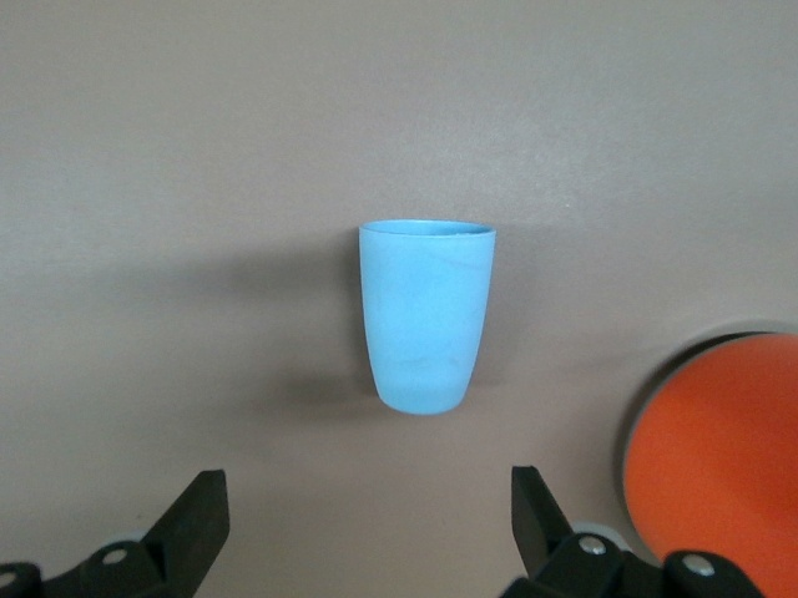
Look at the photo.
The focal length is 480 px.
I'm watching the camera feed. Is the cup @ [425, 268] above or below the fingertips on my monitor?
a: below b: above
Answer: b
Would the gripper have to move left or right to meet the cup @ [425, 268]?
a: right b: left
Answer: a
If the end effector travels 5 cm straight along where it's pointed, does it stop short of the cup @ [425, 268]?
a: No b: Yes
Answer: b
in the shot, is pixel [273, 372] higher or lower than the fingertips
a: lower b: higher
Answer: b
